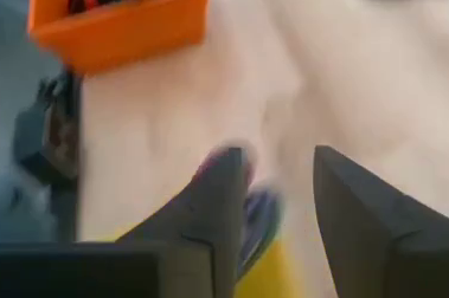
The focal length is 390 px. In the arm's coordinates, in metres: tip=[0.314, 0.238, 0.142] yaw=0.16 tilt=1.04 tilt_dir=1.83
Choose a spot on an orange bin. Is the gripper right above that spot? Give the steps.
Orange bin: pixel (135, 28)
Going straight down, the gripper lands at: (302, 290)
Offset right in the image: about -0.125 m
Offset up in the image: about 0.203 m
Image right, in the arm's axes = (cos(yaw), sin(yaw)) = (cos(0.16), sin(0.16)) = (0.987, 0.159)
Image up, in the arm's axes = (-sin(yaw), cos(yaw)) = (-0.159, 0.987)
Move = offset right * image right + offset up * image up = -0.125 * (0.987, 0.159) + 0.203 * (-0.159, 0.987) = (-0.156, 0.180) m
New position = tip + move = (0.314, 0.238) + (-0.156, 0.180) = (0.158, 0.418) m
Distance to move = sqrt((-0.156)^2 + 0.180^2) = 0.238 m
Lined up (within 0.02 m)? 0.238 >= 0.02, so no
